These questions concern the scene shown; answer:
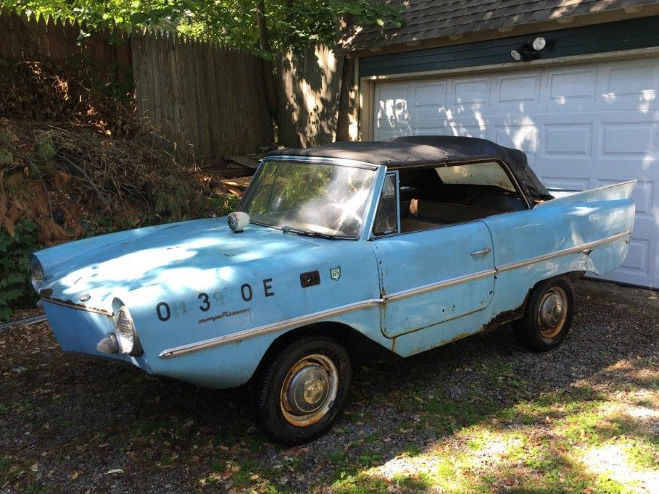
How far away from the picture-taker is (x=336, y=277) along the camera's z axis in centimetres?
364

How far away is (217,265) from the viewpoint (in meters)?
3.49

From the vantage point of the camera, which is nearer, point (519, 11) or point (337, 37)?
point (519, 11)

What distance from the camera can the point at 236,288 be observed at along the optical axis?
325 cm

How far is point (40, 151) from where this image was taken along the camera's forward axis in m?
6.73

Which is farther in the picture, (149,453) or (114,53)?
(114,53)

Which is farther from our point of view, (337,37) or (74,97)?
(337,37)

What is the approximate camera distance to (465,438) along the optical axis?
372cm

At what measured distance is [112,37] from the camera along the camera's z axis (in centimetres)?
880

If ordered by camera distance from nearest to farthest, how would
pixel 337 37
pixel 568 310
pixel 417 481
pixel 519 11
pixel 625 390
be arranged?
pixel 417 481 < pixel 625 390 < pixel 568 310 < pixel 519 11 < pixel 337 37

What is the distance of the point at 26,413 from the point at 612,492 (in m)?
3.49

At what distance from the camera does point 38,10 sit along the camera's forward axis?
12.4 m

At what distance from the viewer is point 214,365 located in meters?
3.19

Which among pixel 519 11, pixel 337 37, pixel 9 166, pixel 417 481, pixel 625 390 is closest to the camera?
pixel 417 481

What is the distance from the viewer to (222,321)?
3.19 m

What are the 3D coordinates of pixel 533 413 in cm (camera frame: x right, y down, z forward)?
(129, 106, 403)

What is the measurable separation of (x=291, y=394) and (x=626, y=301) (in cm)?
444

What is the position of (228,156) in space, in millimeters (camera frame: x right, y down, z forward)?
(-1738, -1569, 10940)

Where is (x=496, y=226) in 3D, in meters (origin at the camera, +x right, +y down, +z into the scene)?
(1.20, -0.15, 4.56)

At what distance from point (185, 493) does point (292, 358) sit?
86 centimetres

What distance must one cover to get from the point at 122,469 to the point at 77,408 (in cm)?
90

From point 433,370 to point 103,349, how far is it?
8.35 ft

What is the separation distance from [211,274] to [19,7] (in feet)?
38.6
